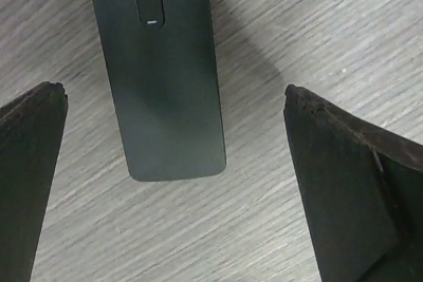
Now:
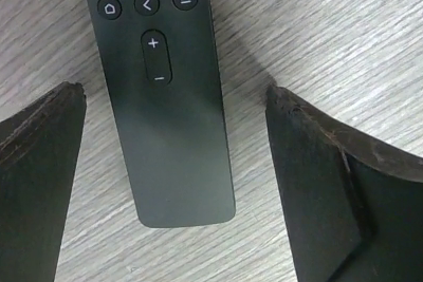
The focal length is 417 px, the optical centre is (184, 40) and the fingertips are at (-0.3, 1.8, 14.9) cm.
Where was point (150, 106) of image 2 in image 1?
[142, 52]
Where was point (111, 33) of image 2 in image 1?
out of view
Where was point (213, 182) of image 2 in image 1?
[203, 135]
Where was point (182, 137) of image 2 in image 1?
[174, 86]
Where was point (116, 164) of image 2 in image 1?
[107, 118]
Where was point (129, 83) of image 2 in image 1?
[121, 29]
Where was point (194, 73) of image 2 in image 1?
[186, 18]
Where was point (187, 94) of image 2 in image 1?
[179, 40]
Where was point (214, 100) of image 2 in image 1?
[206, 48]
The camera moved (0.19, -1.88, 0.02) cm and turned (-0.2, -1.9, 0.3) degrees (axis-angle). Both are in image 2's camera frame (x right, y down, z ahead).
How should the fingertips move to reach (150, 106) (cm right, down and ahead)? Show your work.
Same point in image 1: (142, 52)
Lens distortion: small
With the camera's turn undone = (142, 52) rotated by (0.2, 1.9, -0.3) degrees = (156, 51)
Disparity in y = 51 - 106 = -55 px
Pixels from centre = 51 - 40 = 11 px
Depth = (focal length * move down - pixels from centre * move ahead) / disparity = (417 * (-1.88) - 11 * 0.02) / (-55) = (-783.96 - 0.22) / (-55) = -784.18 / (-55) = 14.3 cm
Right of the camera = (x - centre x) * depth / focal length = (150 - 184) * 14.3 / 417 = -1.2 cm
Down from the camera = (y - centre y) * depth / focal length = (106 - 40) * 14.3 / 417 = 2.3 cm
Offset = (right, down, depth) - fingertips = (-1.2, 2.3, 14.3) - (-0.3, 1.8, 14.9) = (-0.9, 0.5, -0.6) cm
Would the fingertips close on that exact spot? yes
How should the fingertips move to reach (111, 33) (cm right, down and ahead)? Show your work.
Same point in image 1: out of view, so can't triangulate
Depth by eye ~ 13.2 cm
Right of the camera = (x - centre x) * depth / focal length = (111 - 184) * 13.2 / 417 = -2.3 cm
Down from the camera = (y - centre y) * depth / focal length = (33 - 40) * 13.2 / 417 = -0.2 cm
Offset = (right, down, depth) - fingertips = (-2.3, -0.2, 13.2) - (-0.3, 1.8, 14.9) = (-2.0, -2.0, -1.7) cm
Would the fingertips close on that exact spot? no
